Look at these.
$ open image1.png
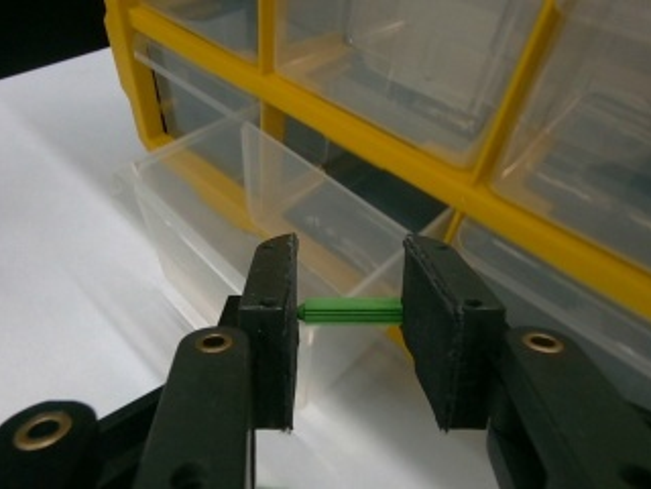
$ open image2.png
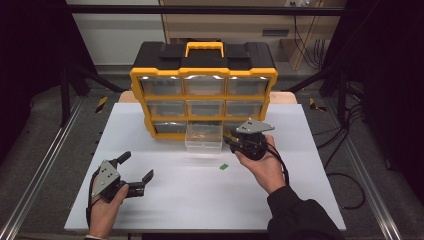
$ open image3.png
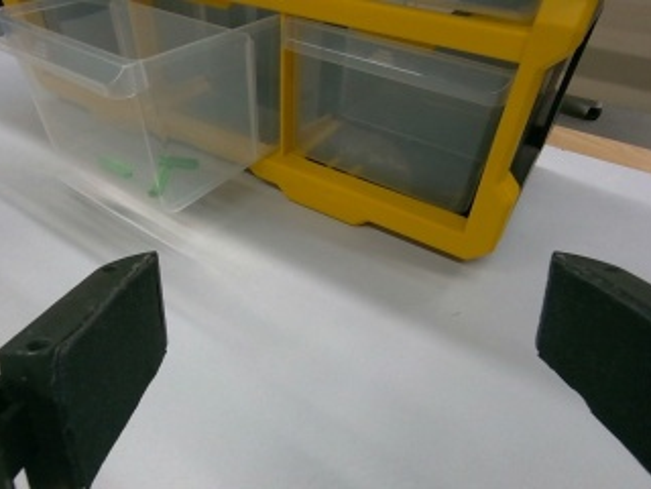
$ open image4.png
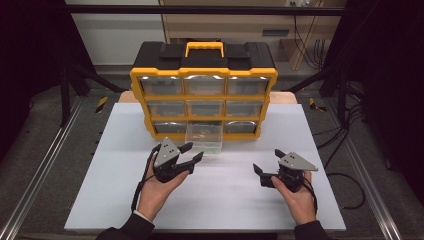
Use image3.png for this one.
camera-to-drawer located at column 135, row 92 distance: 17.5 cm.
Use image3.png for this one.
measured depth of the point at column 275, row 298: 21.9 cm.
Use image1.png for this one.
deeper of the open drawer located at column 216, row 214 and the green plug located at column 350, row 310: The open drawer.
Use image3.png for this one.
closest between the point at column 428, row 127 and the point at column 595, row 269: The point at column 595, row 269.
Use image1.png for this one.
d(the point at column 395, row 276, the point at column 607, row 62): 9.7 cm.
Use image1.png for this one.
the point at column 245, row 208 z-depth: 28.5 cm.
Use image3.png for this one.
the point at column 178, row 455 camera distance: 15.8 cm.
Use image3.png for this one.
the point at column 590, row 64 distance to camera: 110.1 cm.
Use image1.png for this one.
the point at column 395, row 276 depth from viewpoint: 17.6 cm.
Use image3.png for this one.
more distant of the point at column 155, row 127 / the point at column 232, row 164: The point at column 232, row 164.
